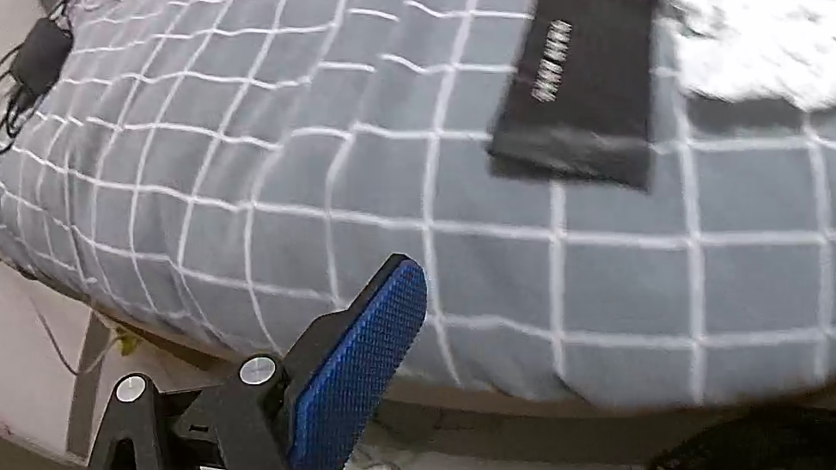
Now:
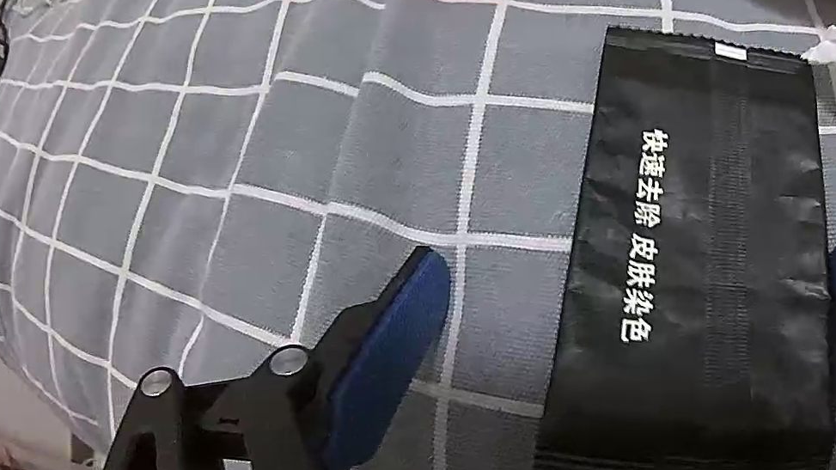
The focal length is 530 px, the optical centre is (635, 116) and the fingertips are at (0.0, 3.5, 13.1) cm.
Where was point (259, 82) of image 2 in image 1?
[332, 19]
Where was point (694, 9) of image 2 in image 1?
out of view
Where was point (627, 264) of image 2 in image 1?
[539, 70]
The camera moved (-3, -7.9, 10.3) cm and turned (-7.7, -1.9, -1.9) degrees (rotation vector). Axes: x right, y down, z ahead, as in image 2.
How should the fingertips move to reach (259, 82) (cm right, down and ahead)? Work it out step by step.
Same point in image 1: (332, 19)
Lens distortion: too large to triangulate
Estimated depth: about 14.1 cm
Right of the camera: about -12.3 cm
Down from the camera: about -1.1 cm
From the fingertips = (right, down, depth) - fingertips = (-12.3, -1.1, 14.1) - (0.0, 3.5, 13.1) = (-12.3, -4.6, 1.0) cm
Between the fingers? no
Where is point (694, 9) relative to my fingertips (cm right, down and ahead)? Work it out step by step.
Same point in image 1: out of view, so can't triangulate
Estimated depth: about 15.6 cm
Right of the camera = (x - centre x) * depth / focal length = (694 - 635) * 15.6 / 530 = 1.7 cm
Down from the camera = (y - centre y) * depth / focal length = (9 - 116) * 15.6 / 530 = -3.1 cm
From the fingertips = (right, down, depth) - fingertips = (1.7, -3.1, 15.6) - (0.0, 3.5, 13.1) = (1.7, -6.6, 2.5) cm
Between the fingers? no
